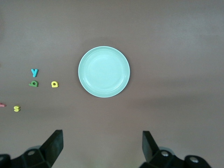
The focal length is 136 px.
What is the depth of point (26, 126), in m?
0.59
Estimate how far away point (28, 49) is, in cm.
52.3
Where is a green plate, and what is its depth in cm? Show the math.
Pixel: (104, 71)
Endpoints: (78, 71), (130, 71)
Apparent span = 130 − 78 = 52 px
True span ≈ 19.9 cm
Depth = focal length × true span ÷ apparent span = 136 × 19.9 ÷ 52 = 52.0 cm
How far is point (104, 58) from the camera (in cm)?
52.9
